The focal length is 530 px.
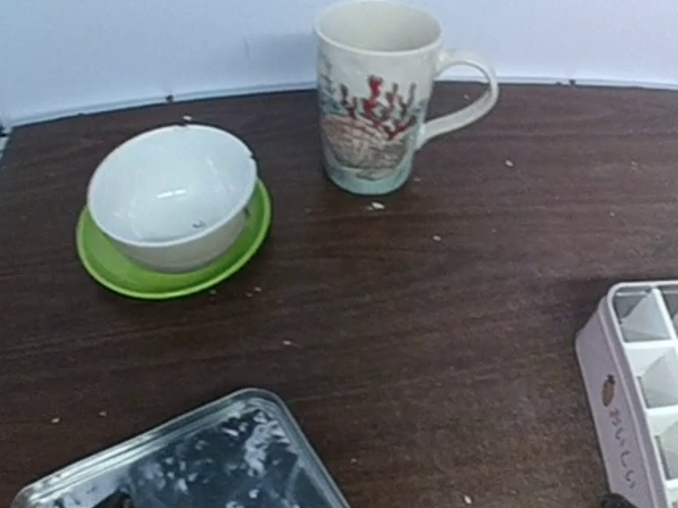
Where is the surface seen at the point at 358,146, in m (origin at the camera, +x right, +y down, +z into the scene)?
(0.014, -0.080, 0.393)

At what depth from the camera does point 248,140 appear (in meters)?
0.479

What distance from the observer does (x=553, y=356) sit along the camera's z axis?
1.133 ft

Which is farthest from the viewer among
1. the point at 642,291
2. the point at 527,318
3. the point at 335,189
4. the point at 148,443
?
the point at 335,189

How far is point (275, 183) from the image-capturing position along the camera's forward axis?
44.4 centimetres

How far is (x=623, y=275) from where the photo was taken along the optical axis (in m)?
0.390

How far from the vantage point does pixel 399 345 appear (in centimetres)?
35.0

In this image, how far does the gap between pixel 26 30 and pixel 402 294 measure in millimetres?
452

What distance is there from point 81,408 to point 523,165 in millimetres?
415

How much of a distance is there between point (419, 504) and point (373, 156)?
0.813 feet

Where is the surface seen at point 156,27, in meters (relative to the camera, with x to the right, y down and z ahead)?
(-0.184, -0.226, 0.483)

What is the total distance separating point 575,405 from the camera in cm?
32.1

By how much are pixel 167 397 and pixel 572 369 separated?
0.271 meters

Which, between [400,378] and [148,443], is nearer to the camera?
[148,443]

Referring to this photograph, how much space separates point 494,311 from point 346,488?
162mm

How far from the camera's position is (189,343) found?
0.345 metres

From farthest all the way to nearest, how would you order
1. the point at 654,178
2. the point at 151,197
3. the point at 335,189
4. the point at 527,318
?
the point at 654,178
the point at 335,189
the point at 151,197
the point at 527,318

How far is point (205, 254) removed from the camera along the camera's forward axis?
0.342 metres

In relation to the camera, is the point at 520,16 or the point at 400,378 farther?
the point at 520,16

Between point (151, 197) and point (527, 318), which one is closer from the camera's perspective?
point (527, 318)

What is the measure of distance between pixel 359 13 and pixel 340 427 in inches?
11.53

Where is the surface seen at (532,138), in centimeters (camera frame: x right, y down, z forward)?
(19.1, -11.4, 49.7)

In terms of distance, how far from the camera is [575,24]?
1.768 ft
